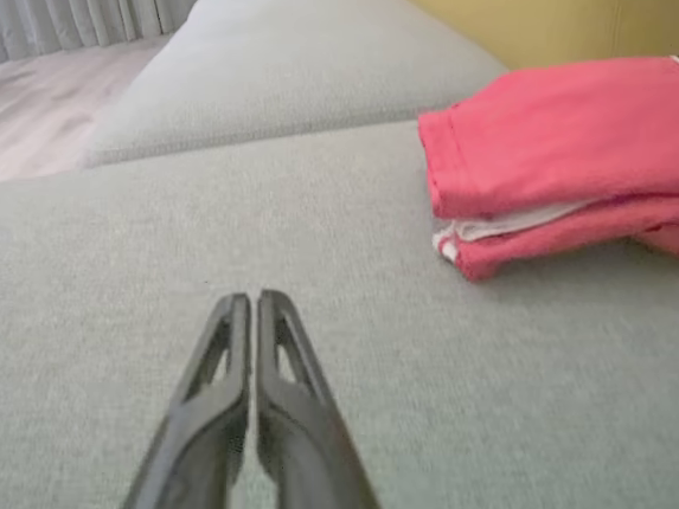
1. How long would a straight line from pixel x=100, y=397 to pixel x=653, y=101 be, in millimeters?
287 millimeters
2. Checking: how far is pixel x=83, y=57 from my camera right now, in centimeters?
315.4 centimeters
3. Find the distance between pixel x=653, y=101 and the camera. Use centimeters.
30.0 centimeters
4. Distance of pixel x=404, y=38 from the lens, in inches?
33.5 inches
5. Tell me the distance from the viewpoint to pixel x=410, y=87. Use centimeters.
68.0 centimeters
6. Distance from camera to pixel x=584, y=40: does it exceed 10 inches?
Yes
